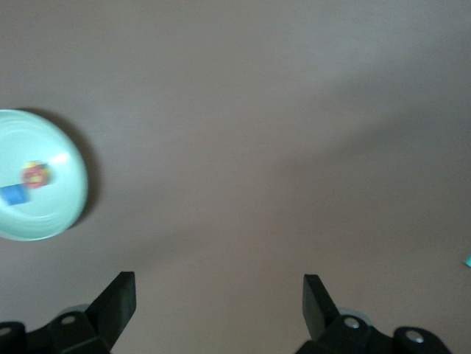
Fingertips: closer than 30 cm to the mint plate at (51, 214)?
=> no
